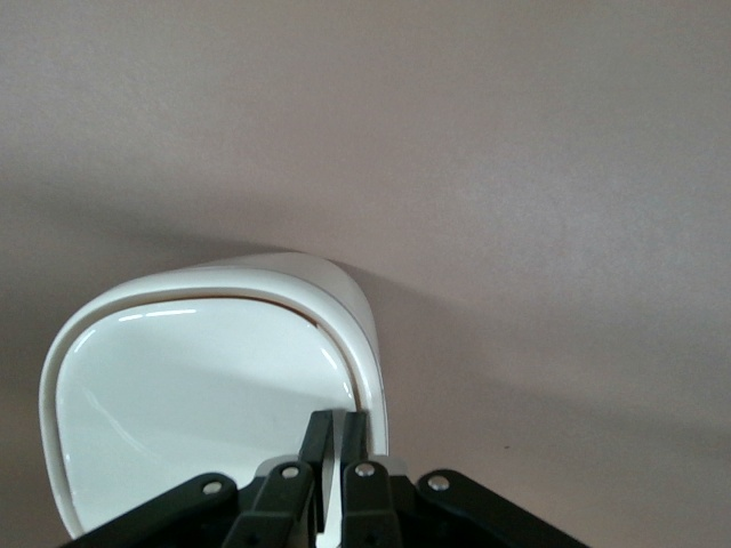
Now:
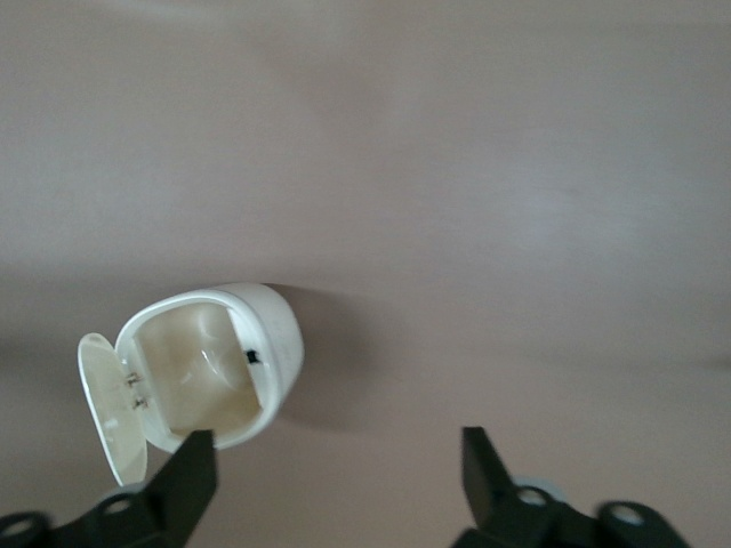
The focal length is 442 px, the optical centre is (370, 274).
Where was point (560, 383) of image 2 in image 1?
out of view
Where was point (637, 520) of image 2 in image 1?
on the gripper
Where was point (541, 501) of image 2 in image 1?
on the gripper
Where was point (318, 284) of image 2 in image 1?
[418, 282]
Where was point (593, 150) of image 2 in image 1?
out of view
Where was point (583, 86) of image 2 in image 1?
out of view
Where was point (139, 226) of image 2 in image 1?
[132, 118]
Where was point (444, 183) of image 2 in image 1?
[668, 162]
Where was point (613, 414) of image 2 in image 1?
out of view
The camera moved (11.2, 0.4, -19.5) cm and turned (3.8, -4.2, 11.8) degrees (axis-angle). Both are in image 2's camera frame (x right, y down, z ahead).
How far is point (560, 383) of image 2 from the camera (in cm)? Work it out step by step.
Same point in image 1: out of view, so can't triangulate
Estimated depth ≈ 47.0 cm
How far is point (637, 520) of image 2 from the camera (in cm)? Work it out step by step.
Same point in image 1: it moves with the camera, so can't triangulate
Estimated depth ≈ 8.8 cm
